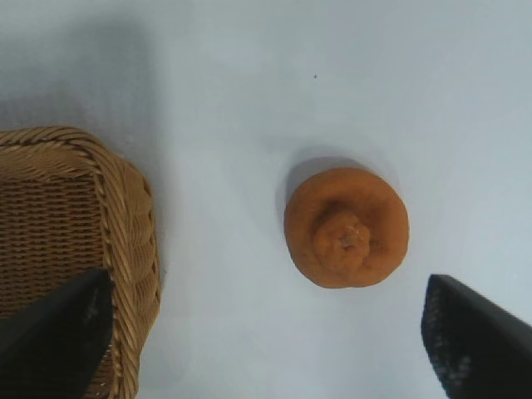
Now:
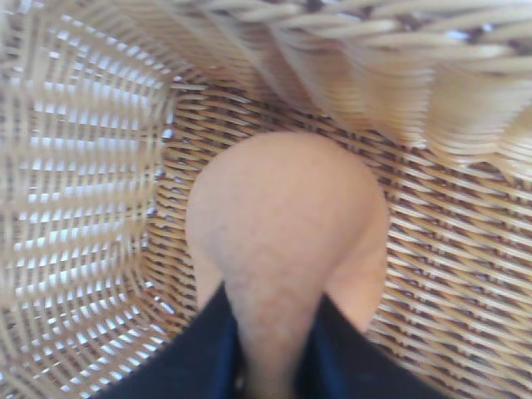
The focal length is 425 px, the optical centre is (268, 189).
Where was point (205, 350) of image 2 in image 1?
on the gripper
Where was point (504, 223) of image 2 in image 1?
[78, 198]
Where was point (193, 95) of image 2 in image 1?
out of view
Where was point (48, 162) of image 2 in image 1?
out of view
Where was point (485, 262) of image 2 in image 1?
[79, 218]
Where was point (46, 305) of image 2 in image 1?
out of view
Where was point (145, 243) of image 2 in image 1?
out of view
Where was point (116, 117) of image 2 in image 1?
out of view
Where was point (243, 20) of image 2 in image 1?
out of view
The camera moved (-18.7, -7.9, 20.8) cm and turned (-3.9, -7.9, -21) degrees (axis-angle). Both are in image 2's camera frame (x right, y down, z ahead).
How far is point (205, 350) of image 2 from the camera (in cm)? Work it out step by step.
In image 1: it moves with the camera, so can't triangulate
Estimated depth ~ 7.8 cm
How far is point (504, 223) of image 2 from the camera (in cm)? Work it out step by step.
In image 1: (78, 198)
Lens distortion: small
Without the rotation = (78, 198) rotated by (3.9, 7.9, 21) degrees = (157, 114)
Shift in x = 157 - 504 = -347 px
Pixels from centre = 157 - 268 = -111 px
Depth = (focal length * move right - pixels from centre * move ahead) / shift = (425 * (-18.7) - (-111) * 20.8) / (-347) = (-7947.5 - (-2308.8)) / (-347) = -5638.7 / (-347) = 16.2 cm
